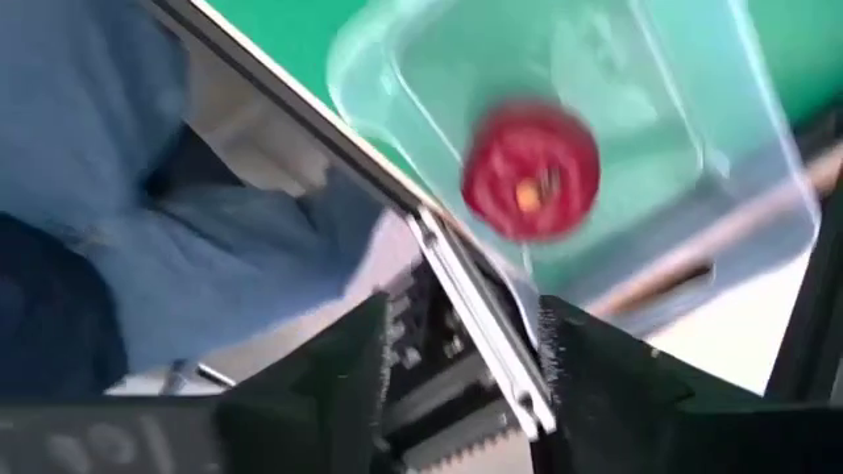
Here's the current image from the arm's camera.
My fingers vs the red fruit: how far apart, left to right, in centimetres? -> 3.1 cm right.
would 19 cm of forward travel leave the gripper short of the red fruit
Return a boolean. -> False
